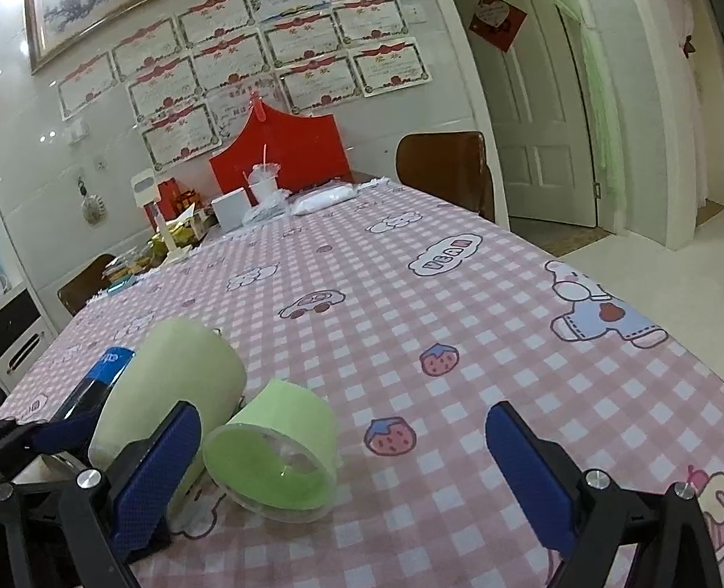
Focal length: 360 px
**Which is nearer to the camera, would you say: the point at (464, 248) or the point at (45, 258)?**
the point at (464, 248)

**Camera-to-red stand located at (280, 154) range in cm?**
approximately 101.1cm

**What is the true 3D distance from the red stand located at (280, 154) to the point at (526, 258) in cm?**
approximately 89.5cm

**How distant is the point at (158, 438) from the point at (464, 248) in cm?**
approximately 34.2cm

**Find out if the point at (158, 438) is farther than 20cm from the camera**
no

